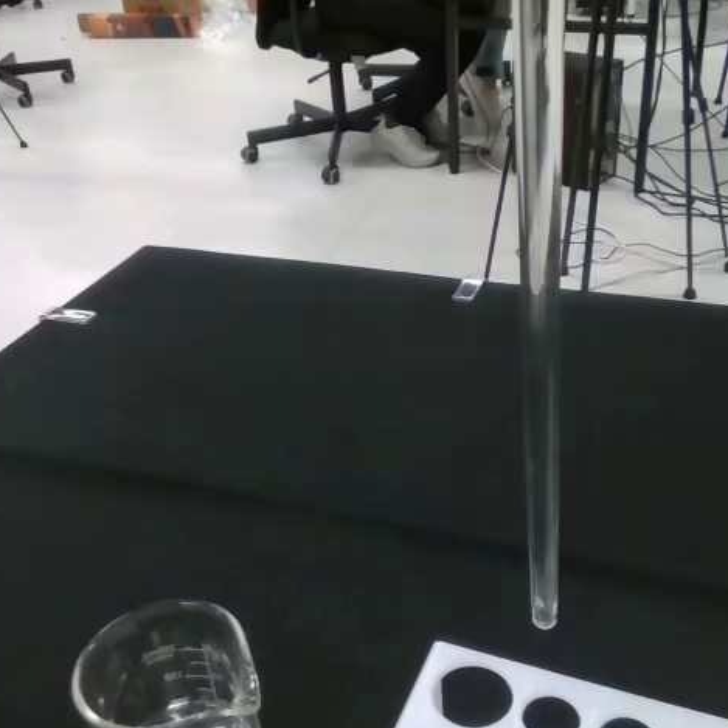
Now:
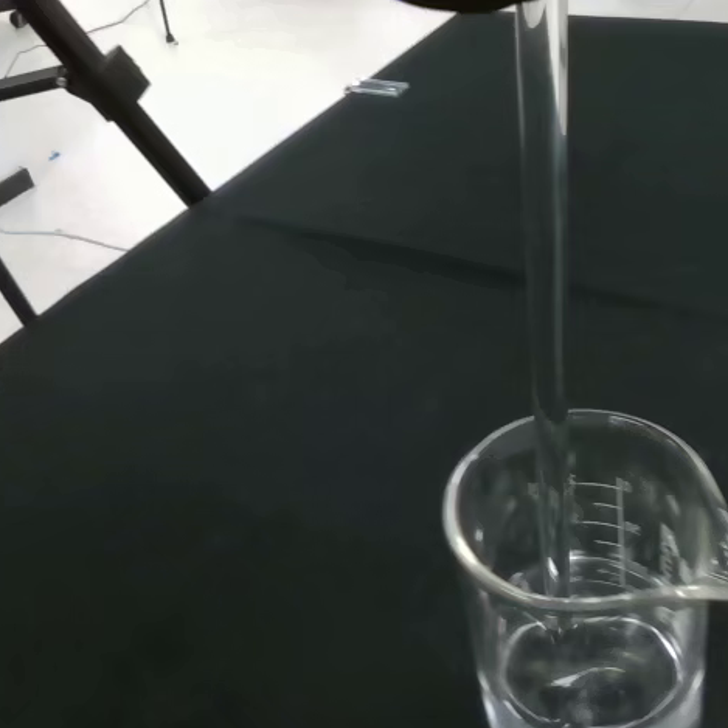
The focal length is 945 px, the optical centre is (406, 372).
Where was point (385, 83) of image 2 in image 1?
[76, 311]
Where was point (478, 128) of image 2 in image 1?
[154, 353]
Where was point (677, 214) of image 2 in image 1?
[300, 426]
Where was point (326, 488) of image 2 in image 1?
[7, 673]
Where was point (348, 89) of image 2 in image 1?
[43, 316]
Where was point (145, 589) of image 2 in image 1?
out of view
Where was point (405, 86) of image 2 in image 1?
[94, 314]
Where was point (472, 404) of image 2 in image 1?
[131, 592]
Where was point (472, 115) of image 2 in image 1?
[150, 342]
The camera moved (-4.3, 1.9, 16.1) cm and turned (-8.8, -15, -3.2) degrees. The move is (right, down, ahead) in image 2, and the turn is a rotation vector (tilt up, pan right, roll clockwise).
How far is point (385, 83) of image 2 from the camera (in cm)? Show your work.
Same point in image 1: (76, 311)
Lens distortion: small
With the camera's turn undone = (76, 311) rotated by (8.8, 15, 3.2) degrees = (340, 158)
Shift in y = 158 - 83 = 75 px
Pixels from centre = 158 - 372 = -214 px
Depth = (focal length * move down - pixels from centre * move ahead) / shift = (945 * 1.9 - (-214) * 16.1) / 75 = (1795.5 - (-3445.4)) / 75 = 5240.9 / 75 = 69.9 cm
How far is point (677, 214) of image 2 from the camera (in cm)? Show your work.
Same point in image 1: (300, 426)
Lens distortion: small
With the camera's turn undone = (300, 426) rotated by (8.8, 15, 3.2) degrees = (551, 281)
Shift in x = 551 - 677 = -126 px
Pixels from centre = 551 - 406 = 145 px
Depth = (focal length * move right - pixels from centre * move ahead) / shift = (945 * (-4.3) - 145 * 16.1) / (-126) = (-4063.5 - 2334.5) / (-126) = -6398 / (-126) = 50.8 cm
